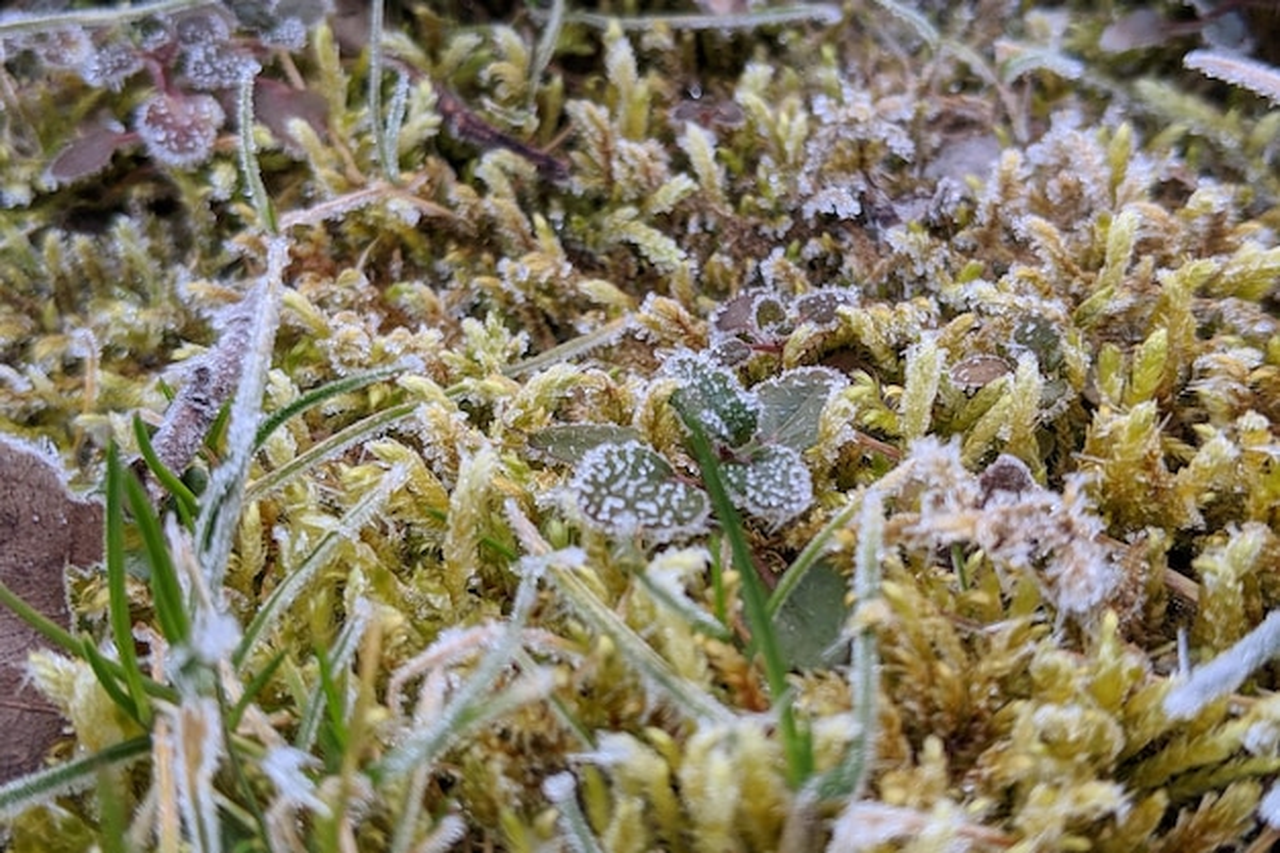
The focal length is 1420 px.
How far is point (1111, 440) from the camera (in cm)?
10.0
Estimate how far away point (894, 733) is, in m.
0.083
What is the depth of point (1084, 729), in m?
0.082
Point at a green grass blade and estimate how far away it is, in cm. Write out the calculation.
Location: (753, 600)
Endpoints: (679, 395), (806, 776)
Apparent size = √((806 − 679)² + (776 − 395)²) = 402 px
Real size ≈ 2.3 cm
Distance from the camera = focal length × real size ÷ apparent size = 1420 × 2.3 ÷ 402 = 8.1 cm
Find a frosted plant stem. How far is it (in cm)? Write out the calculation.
Location: (242, 430)
Endpoints: (217, 602), (283, 242)
Apparent size = √((283 − 217)² + (602 − 242)²) = 366 px
Real size ≈ 2.3 cm
Distance from the camera = focal length × real size ÷ apparent size = 1420 × 2.3 ÷ 366 = 8.9 cm
